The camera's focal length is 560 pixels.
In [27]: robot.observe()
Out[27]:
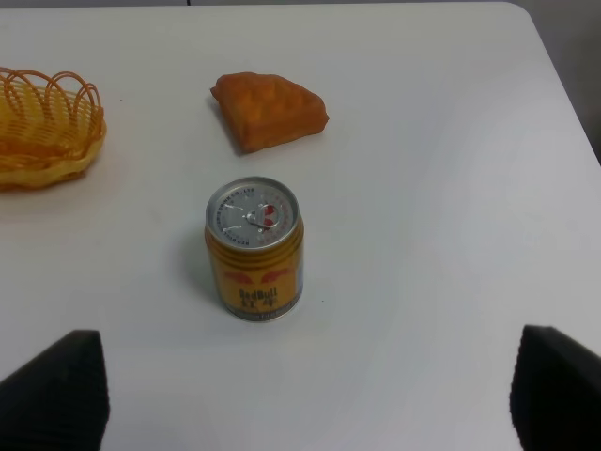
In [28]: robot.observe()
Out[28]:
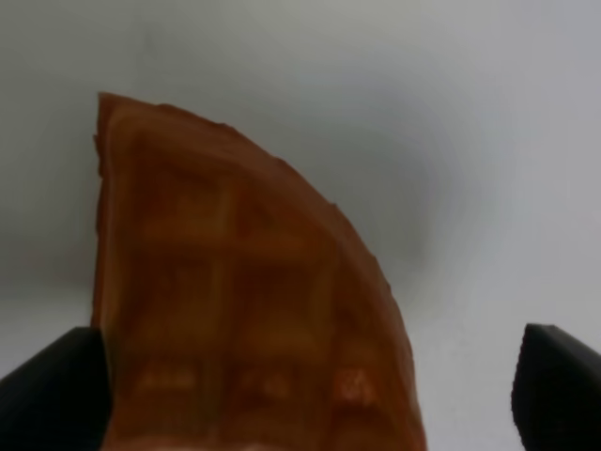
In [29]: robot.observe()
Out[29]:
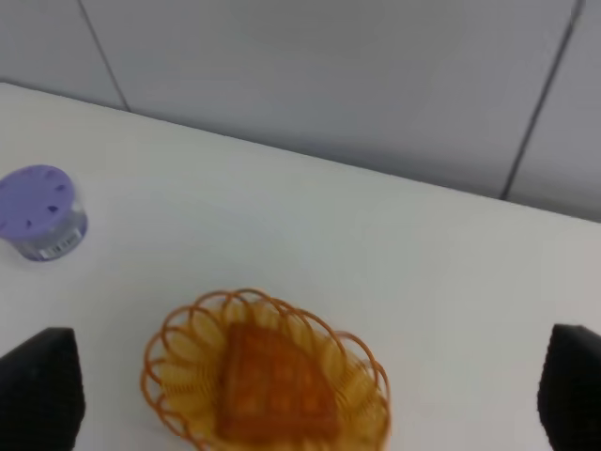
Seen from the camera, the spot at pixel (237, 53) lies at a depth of 51 cm.
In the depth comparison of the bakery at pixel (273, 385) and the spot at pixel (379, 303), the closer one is the bakery at pixel (273, 385).
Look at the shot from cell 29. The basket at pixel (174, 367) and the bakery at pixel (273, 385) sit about 9 cm from each other.
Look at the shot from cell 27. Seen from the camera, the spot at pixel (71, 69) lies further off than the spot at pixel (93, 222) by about 12 cm.
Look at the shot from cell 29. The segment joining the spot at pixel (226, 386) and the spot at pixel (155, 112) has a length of 36 cm.
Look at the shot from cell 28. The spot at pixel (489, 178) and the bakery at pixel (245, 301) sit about 8 cm from each other.
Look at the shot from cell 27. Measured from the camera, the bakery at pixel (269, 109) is 50 cm away.
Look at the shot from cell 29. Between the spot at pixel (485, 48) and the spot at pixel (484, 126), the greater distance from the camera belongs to the spot at pixel (484, 126).
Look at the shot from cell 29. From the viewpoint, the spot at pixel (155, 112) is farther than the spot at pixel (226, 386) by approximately 25 cm.
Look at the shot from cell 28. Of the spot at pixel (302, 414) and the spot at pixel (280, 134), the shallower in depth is the spot at pixel (302, 414).
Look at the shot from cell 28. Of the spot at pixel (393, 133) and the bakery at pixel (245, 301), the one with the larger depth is the spot at pixel (393, 133).
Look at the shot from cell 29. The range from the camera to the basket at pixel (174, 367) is 43 cm.
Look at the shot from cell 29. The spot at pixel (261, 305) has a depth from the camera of 43 cm.
